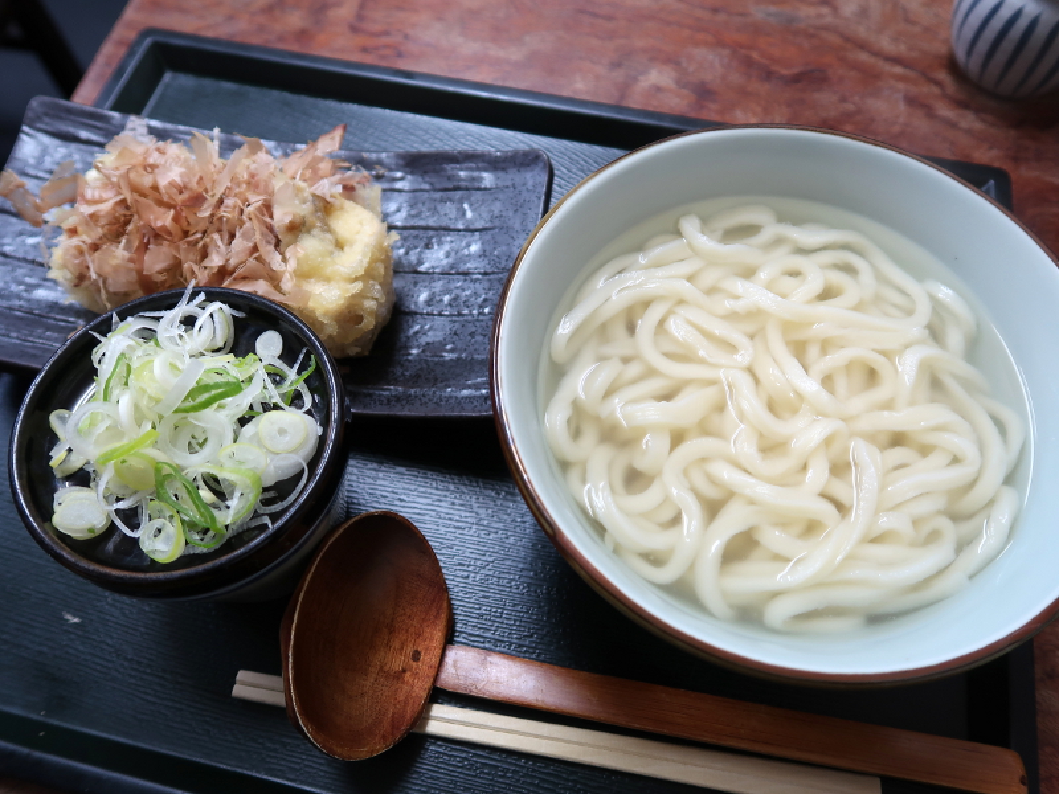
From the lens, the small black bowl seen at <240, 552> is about 0.29 m away.
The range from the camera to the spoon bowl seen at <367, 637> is 0.31 m.
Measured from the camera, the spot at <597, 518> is 0.30 m away.
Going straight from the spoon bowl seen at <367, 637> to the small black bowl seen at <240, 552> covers 0.05 m.
